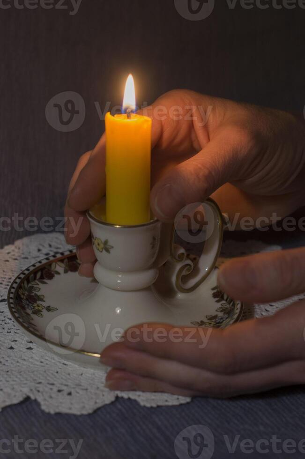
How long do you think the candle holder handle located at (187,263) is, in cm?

5.8

